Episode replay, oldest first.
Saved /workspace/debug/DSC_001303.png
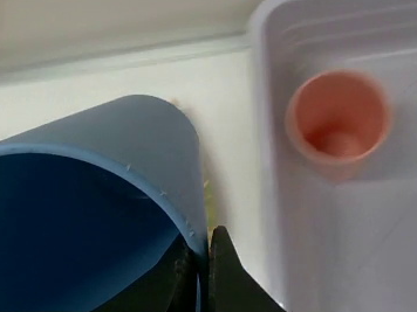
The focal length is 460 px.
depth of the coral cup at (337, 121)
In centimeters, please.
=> 50.1 cm.
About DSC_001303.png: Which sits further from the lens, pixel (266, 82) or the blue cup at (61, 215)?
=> Pixel (266, 82).
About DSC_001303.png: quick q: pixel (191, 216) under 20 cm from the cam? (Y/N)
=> Y.
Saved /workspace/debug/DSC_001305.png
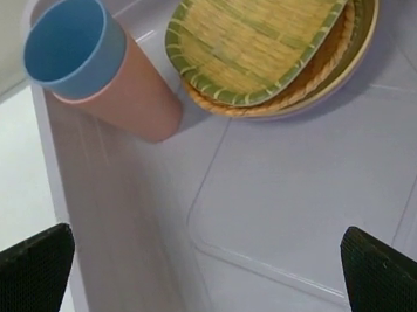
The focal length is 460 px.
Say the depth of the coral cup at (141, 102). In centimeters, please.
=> 43.2 cm.
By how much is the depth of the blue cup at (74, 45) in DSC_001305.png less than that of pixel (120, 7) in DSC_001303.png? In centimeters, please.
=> 13.3 cm.
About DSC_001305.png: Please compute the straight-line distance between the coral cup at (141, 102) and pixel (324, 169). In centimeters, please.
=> 18.1 cm.
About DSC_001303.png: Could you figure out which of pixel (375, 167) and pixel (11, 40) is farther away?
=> Pixel (11, 40).
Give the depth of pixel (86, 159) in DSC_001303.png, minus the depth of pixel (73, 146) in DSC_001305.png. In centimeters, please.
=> -32.7 cm.
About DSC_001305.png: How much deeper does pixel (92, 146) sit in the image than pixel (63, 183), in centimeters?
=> 6.1 cm.
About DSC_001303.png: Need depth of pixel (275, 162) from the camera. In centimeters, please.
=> 42.2 cm.
